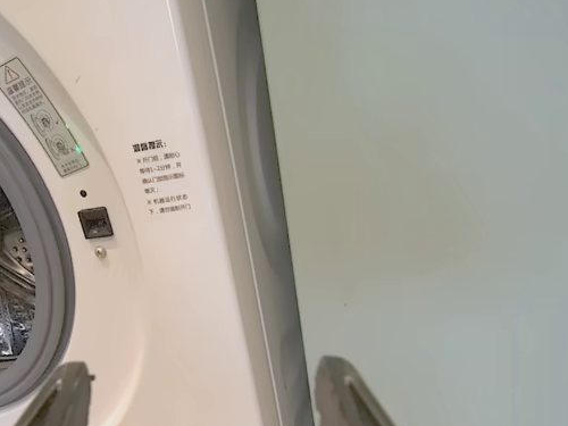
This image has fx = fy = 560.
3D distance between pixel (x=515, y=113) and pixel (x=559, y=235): 0.080 metres.
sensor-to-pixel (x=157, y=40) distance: 0.323 metres.
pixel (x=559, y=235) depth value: 0.355 metres.
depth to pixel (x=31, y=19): 0.324 metres.
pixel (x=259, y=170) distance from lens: 0.361 metres.
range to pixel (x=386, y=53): 0.325 metres.
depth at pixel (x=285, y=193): 0.355 metres.
